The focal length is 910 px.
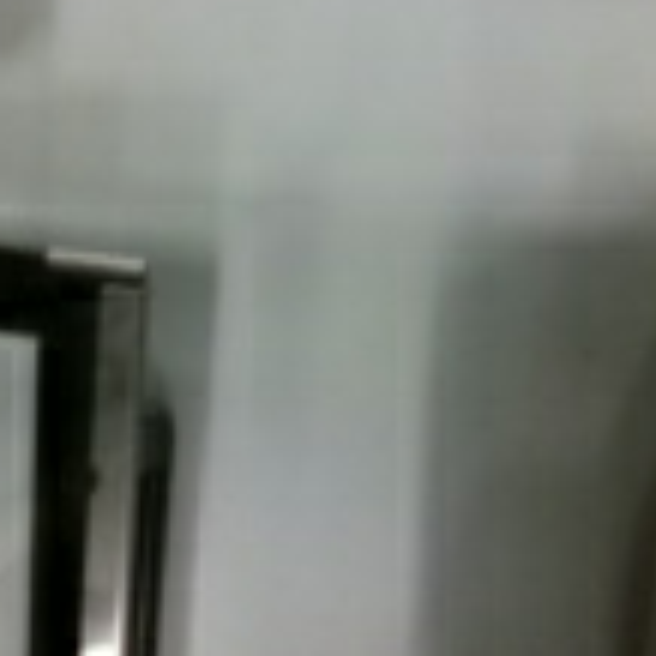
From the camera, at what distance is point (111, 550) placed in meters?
0.267

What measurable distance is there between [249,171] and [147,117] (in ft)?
0.116

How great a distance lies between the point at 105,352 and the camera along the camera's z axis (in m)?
0.255

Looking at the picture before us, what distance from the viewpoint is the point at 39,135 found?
0.956 ft

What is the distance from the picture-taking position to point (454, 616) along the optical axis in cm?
32.8

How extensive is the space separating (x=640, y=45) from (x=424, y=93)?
6.9cm

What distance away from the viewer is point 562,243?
0.987ft

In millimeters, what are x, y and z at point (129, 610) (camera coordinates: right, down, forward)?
(-59, 85, 273)

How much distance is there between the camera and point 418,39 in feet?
0.944

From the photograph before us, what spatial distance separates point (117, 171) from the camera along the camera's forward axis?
0.965 ft

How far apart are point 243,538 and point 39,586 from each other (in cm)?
7.4

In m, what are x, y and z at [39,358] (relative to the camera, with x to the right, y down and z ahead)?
(-0.080, 0.009, 0.258)

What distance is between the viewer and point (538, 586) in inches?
12.83

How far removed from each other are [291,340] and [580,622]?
14.8 centimetres

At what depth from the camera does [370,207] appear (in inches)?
11.69

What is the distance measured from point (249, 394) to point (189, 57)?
0.360ft

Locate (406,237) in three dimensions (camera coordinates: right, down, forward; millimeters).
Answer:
(26, -30, 299)

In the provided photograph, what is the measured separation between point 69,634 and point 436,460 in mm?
130
